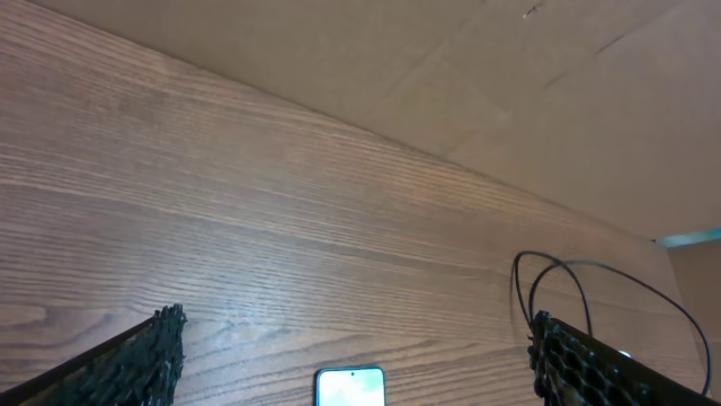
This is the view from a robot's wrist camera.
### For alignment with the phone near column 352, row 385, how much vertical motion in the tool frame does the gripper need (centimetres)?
Target offset 24.1 centimeters down.

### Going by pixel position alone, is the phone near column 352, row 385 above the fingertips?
No.

